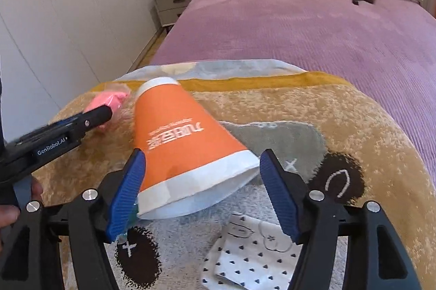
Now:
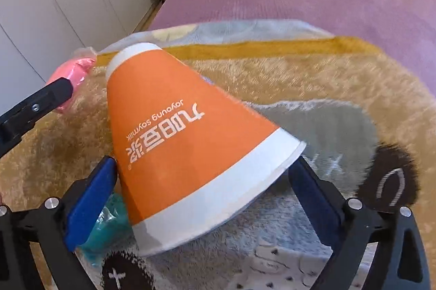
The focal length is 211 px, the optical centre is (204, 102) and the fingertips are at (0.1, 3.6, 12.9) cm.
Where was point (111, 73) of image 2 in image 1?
[138, 97]
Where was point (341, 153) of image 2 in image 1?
[296, 158]
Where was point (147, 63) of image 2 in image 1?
[164, 91]
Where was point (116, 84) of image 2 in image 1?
[141, 106]
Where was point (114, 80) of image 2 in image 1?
[140, 103]
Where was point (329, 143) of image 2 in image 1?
[287, 151]
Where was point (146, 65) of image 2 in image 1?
[163, 92]
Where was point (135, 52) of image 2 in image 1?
[156, 83]
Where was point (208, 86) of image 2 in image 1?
[203, 111]
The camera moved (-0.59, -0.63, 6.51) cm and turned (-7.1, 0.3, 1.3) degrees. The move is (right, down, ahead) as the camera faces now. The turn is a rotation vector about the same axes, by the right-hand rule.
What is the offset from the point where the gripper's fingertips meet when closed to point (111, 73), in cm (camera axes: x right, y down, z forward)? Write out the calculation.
In image 1: (138, 97)
Lens distortion: too large to triangulate
Estimated depth ≈ 12.8 cm
Right of the camera ≈ -6.1 cm
Down from the camera ≈ -1.9 cm
Offset = (right, down, depth) - fingertips = (-6.1, -1.9, 12.8) - (0.1, 3.6, 12.9) = (-6.2, -5.5, -0.1) cm
Between the fingers? no
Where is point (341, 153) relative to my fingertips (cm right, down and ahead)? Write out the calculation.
In image 1: (296, 158)
Lens distortion: too large to triangulate
Estimated depth ≈ 11.1 cm
Right of the camera ≈ 8.7 cm
Down from the camera ≈ 3.3 cm
Offset = (right, down, depth) - fingertips = (8.7, 3.3, 11.1) - (0.1, 3.6, 12.9) = (8.6, -0.3, -1.8) cm
Between the fingers? no
